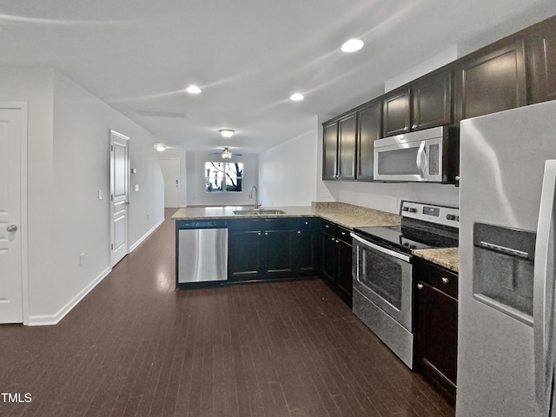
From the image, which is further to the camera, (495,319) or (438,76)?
(438,76)

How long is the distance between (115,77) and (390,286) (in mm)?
3290

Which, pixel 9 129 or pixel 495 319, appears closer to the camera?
pixel 495 319

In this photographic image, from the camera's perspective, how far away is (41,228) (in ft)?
9.18

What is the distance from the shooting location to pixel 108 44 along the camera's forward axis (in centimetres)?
231

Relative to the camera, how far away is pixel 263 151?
1101 centimetres

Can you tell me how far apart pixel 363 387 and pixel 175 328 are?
171cm

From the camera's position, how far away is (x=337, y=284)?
352cm

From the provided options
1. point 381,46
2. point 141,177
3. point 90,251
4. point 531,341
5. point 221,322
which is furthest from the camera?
point 141,177

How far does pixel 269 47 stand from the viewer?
2342mm

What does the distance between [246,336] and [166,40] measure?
250cm

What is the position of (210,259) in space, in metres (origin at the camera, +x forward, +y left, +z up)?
(3.80, 0.86, -0.65)

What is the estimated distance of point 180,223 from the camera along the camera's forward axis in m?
3.69

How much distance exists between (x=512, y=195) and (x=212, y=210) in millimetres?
3552

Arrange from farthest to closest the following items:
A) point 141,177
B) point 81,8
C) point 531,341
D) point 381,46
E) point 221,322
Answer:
point 141,177
point 221,322
point 381,46
point 81,8
point 531,341

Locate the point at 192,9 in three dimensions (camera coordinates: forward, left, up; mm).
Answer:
(1839, 528, 1226)

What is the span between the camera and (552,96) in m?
1.63

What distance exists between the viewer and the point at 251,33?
2.12m

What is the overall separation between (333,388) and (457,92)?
7.48ft

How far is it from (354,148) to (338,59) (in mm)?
1336

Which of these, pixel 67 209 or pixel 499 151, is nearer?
pixel 499 151

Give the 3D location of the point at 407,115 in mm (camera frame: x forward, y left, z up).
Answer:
(2699, -1177, 847)

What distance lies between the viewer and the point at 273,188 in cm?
958
